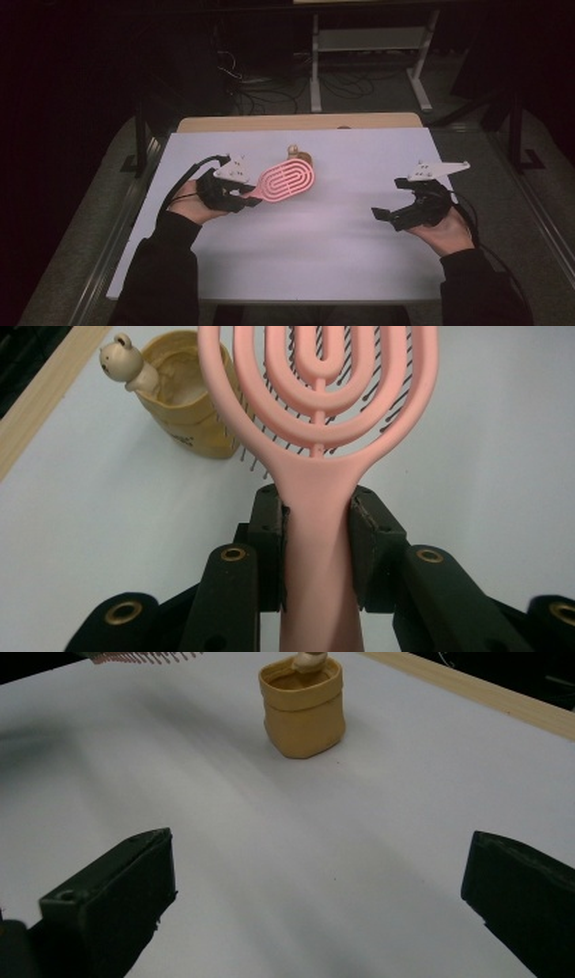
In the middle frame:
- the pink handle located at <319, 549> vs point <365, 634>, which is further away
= point <365, 634>
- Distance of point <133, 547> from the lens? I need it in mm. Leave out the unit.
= 250
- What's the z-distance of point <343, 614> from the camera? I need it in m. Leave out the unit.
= 0.086
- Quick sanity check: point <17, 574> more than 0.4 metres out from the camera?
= No
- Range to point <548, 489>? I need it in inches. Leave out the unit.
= 8.4
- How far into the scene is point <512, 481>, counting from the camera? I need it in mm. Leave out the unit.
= 220
